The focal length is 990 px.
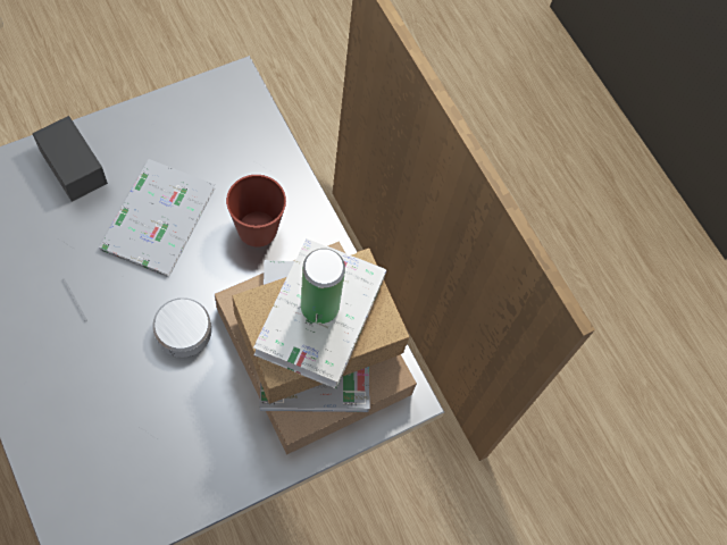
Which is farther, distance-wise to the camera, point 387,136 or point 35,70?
point 35,70

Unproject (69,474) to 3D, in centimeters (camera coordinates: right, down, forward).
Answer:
(-41.4, 28.5, 139.1)

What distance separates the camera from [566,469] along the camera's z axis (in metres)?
2.145

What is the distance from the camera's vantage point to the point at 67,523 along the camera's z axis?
1364mm

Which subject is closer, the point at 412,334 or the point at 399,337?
the point at 399,337

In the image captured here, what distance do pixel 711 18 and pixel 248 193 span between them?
1144 mm

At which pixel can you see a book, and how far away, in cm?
(312,340), 130.9 cm

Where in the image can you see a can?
(322, 285)

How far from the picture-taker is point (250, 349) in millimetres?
1364

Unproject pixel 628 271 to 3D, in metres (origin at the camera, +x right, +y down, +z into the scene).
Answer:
(0.632, -0.001, 2.349)

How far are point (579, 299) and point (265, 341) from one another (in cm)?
119.3

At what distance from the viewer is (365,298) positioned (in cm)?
133.9

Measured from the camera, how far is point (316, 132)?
7.992 ft

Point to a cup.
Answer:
(257, 208)

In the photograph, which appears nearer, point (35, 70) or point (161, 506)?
point (161, 506)

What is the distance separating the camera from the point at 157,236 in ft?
5.036

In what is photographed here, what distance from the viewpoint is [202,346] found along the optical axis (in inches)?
57.73

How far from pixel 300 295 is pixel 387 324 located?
129 millimetres

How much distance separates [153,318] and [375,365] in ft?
1.102

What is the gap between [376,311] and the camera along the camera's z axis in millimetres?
1367
